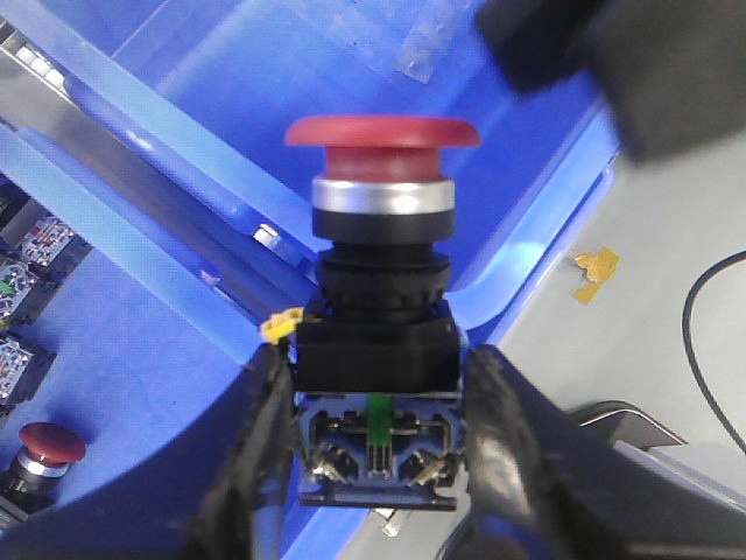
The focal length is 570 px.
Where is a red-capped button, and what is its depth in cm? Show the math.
Location: (53, 446)
Edge pixels: (25, 444), (84, 444)
Apparent size = 84 - 25 = 59 px
Actual size ~ 3.3 cm
Distance from the camera = focal length * actual size / apparent size = 570 * 3.3 / 59 = 31.9 cm
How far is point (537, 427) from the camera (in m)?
0.081
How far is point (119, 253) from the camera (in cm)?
22.2
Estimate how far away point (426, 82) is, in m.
0.426
